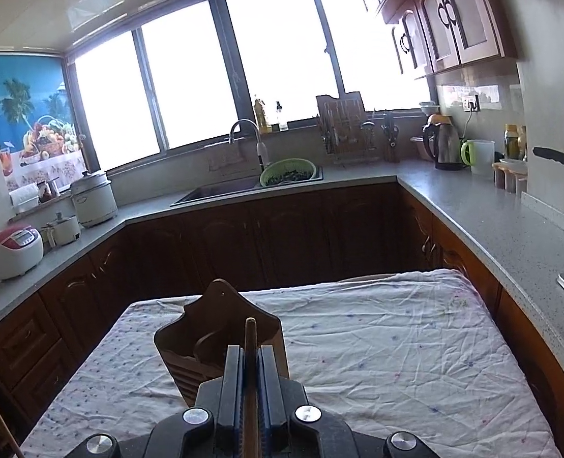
What's the depth of pixel (100,60) in this frame?
Answer: The depth at pixel (100,60) is 1.99 metres.
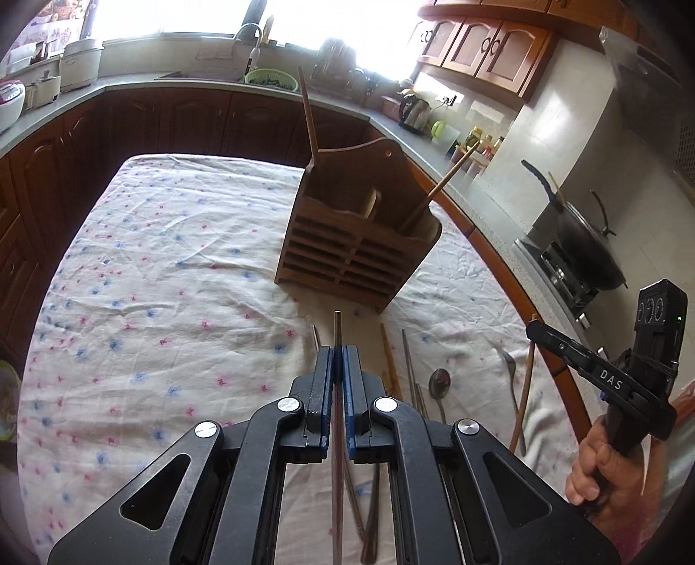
What's the depth of pixel (524,425) in this frame?
Answer: The depth at pixel (524,425) is 0.28 metres.
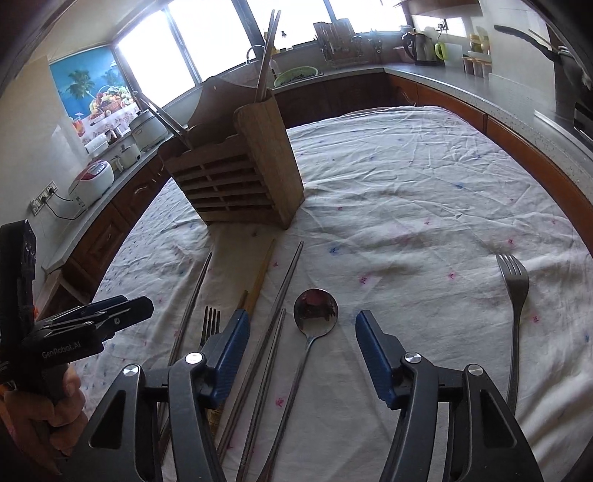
What's the depth of pixel (388,275) in this frame?
Answer: The depth at pixel (388,275) is 0.18 metres.
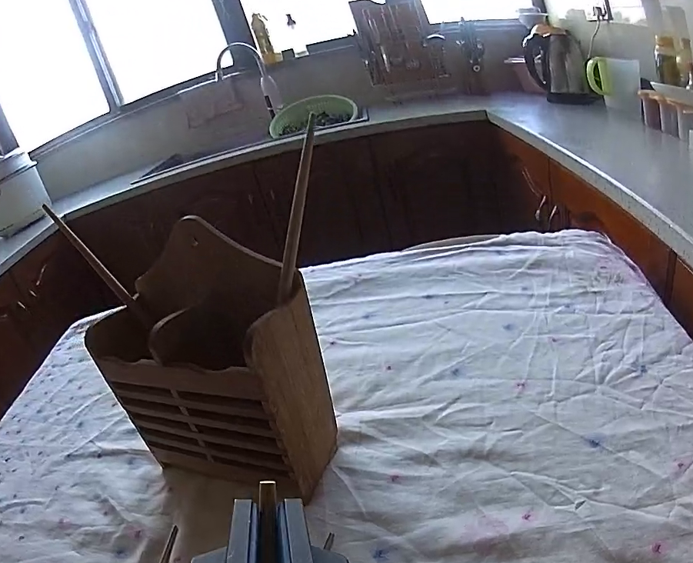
What's the depth of pixel (404,470) in this frame?
Answer: The depth at pixel (404,470) is 0.31 metres.
